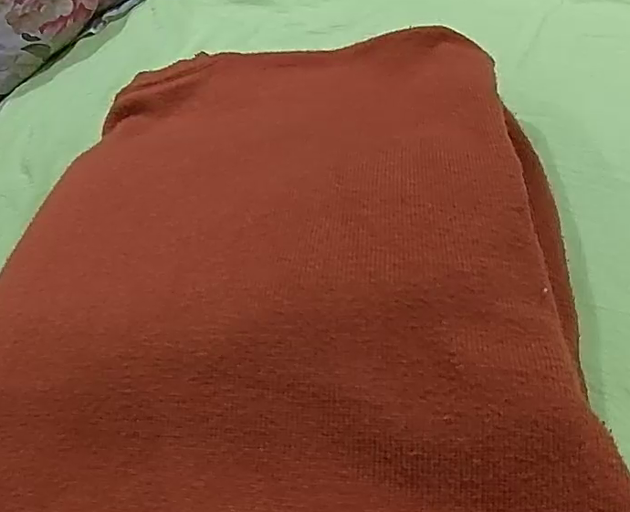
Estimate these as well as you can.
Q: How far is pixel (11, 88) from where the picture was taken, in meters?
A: 0.503 m.
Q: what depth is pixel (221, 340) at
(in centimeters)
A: 16.1 cm.
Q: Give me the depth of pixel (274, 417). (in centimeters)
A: 14.6 cm.
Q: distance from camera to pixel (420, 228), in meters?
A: 0.170 m.
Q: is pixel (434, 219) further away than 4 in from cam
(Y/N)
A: Y.
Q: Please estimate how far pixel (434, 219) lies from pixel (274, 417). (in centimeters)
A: 7.7 cm.
